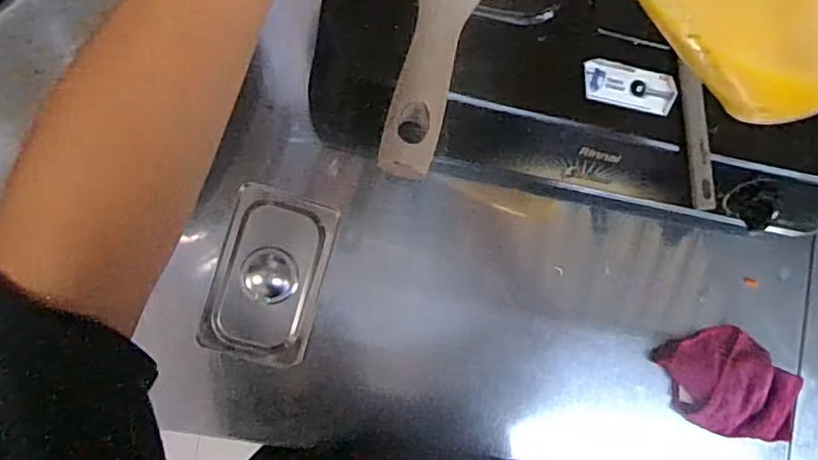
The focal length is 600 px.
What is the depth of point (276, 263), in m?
0.60
